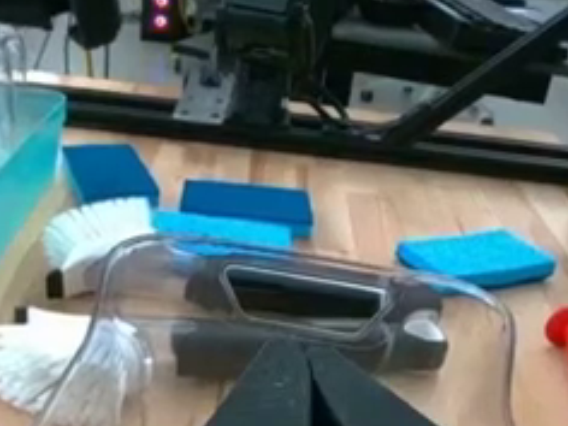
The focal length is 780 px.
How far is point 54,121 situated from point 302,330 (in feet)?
0.881

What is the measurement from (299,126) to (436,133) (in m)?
0.143

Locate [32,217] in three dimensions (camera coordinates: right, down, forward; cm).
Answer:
(-19.2, 0.4, 58.3)

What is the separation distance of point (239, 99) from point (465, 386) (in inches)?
16.22

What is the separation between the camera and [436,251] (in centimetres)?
59.5

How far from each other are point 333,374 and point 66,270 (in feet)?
1.421

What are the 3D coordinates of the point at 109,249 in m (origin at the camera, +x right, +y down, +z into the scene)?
(-0.117, 0.024, 0.515)

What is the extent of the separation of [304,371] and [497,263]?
0.520 metres

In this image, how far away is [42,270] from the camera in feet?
1.717

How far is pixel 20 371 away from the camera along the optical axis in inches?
16.81

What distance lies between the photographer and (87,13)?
441mm

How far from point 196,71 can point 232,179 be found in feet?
0.610

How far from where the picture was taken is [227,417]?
80mm

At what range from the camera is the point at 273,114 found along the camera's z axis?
0.787m

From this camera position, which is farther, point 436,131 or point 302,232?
point 436,131

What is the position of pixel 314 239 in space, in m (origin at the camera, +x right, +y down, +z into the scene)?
(0.023, 0.021, 0.620)

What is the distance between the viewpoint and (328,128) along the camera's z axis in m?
0.795

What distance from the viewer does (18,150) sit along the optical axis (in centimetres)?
52.8

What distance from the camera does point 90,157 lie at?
2.141 feet
